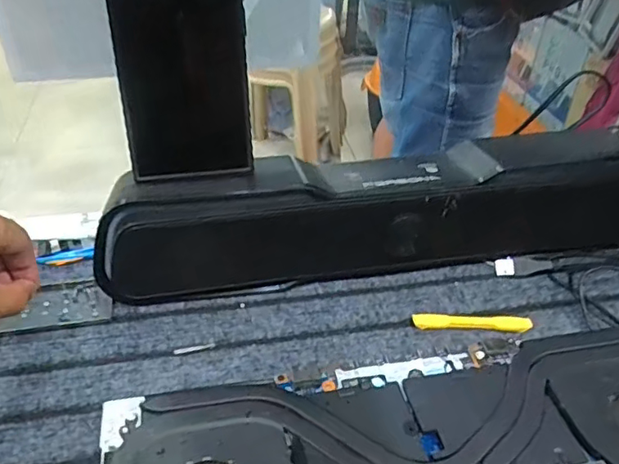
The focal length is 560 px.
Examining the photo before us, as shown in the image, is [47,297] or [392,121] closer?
[47,297]

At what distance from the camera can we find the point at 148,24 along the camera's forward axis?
0.346 metres

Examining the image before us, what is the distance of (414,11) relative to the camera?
0.913 m

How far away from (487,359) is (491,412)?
41mm

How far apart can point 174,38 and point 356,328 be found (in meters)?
0.228

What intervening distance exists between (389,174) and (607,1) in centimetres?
115.3

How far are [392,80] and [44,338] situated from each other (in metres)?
0.791

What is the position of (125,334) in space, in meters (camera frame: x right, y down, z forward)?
(-0.126, 0.070, 0.380)

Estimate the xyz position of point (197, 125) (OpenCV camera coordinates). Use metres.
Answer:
(-0.075, -0.072, 0.374)

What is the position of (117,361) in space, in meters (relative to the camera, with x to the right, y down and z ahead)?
(-0.126, 0.085, 0.363)

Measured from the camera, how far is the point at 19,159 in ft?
6.540

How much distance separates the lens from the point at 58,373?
0.354 meters

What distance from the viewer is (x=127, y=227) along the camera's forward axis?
1.191 feet

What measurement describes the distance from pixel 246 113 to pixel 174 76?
0.052 metres

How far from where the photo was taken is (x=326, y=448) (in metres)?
0.298

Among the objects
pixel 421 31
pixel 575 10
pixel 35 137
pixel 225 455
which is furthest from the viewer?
pixel 35 137

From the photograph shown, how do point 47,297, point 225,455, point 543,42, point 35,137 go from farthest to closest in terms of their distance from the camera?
point 35,137 → point 543,42 → point 47,297 → point 225,455

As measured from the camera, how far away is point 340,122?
79.27 inches

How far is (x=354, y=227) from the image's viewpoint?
16.04 inches

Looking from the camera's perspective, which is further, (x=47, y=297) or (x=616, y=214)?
(x=616, y=214)

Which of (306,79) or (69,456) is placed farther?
(306,79)

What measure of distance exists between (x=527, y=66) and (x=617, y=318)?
1367 millimetres

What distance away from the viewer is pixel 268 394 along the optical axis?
0.324m
